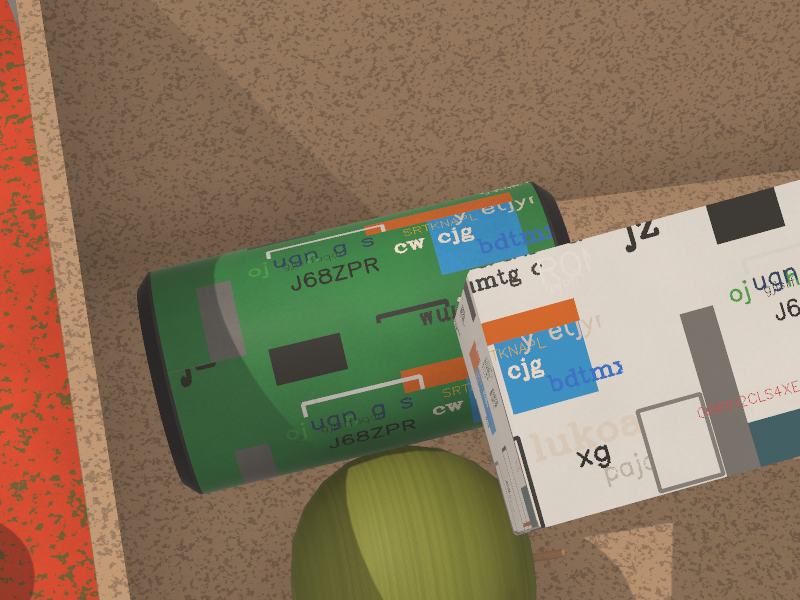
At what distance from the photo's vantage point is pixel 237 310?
61.2cm

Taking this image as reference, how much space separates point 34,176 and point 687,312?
0.363m

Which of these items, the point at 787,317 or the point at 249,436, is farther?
the point at 249,436

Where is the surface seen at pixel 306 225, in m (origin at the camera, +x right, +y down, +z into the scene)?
(-0.033, -0.026, 0.785)

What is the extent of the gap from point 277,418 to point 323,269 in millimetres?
43

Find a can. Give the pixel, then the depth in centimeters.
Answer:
(327,337), 60.8 centimeters

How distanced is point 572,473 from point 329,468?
220 millimetres

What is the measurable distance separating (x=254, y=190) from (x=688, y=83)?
0.511 ft

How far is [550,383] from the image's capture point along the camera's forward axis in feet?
1.669

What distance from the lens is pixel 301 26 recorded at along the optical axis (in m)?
0.717

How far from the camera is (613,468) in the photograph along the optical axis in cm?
50.7

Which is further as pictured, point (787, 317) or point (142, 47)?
point (142, 47)

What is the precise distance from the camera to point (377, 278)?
613 mm

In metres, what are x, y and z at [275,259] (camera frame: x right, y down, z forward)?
(-0.035, -0.011, 0.623)

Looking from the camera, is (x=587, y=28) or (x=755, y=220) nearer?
(x=755, y=220)

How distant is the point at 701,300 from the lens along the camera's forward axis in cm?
51.1

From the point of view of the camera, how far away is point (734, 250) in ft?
1.683

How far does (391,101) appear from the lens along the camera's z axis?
75.0cm
